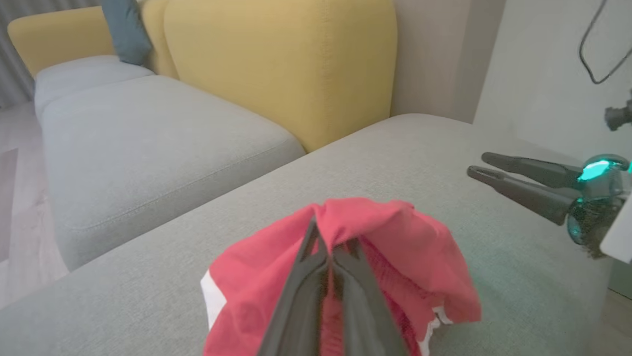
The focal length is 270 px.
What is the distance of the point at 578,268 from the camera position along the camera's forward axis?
11.68 inches

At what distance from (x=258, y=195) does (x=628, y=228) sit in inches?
16.61

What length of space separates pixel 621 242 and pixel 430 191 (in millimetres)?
267

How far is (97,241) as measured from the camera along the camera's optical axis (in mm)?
487

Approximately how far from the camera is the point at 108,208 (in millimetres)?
510

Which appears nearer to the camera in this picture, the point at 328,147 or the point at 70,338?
the point at 70,338

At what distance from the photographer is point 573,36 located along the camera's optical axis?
609 mm

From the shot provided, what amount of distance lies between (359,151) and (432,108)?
15.29 inches

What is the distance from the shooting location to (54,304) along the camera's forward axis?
1.013 feet

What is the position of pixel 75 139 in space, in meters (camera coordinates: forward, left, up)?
(0.754, 0.666, 0.107)

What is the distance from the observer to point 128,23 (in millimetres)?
1454

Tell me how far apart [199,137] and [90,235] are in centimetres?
31.6

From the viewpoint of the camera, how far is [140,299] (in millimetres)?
298

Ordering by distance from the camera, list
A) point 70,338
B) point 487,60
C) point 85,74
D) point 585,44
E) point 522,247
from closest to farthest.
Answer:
1. point 70,338
2. point 522,247
3. point 585,44
4. point 487,60
5. point 85,74

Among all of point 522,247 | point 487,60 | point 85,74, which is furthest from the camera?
point 85,74

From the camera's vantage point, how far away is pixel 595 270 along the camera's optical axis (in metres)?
0.292

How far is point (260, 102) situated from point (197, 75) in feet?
1.706

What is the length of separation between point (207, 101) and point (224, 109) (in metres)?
0.138

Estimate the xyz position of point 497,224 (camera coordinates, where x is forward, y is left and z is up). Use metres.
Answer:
(0.355, -0.254, -0.064)

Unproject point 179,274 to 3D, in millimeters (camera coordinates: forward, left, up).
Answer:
(323, 166, -117)

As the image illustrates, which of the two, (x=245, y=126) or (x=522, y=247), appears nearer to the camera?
(x=522, y=247)

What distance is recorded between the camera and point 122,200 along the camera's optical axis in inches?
20.62

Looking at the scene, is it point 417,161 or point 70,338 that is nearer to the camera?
point 70,338
